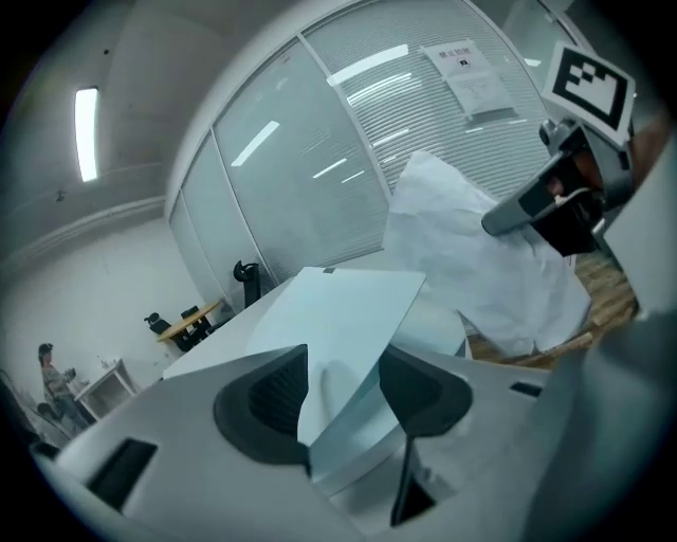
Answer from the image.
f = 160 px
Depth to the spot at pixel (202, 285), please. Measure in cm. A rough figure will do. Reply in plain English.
The camera sees the spot at pixel (202, 285) at a depth of 204 cm.

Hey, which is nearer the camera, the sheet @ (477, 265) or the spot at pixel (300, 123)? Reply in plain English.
Comparing the sheet @ (477, 265) with the spot at pixel (300, 123), the nearer to the camera is the sheet @ (477, 265).

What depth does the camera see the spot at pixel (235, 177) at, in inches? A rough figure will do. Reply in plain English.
The range from the camera to the spot at pixel (235, 177) is 42 in.

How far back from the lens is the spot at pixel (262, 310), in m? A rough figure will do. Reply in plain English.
The distance from the camera to the spot at pixel (262, 310) is 0.70 m.

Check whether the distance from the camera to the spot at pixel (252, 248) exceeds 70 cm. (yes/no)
yes

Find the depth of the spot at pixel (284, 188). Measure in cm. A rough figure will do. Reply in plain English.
Relative to the camera, the spot at pixel (284, 188) sits at a depth of 96 cm.

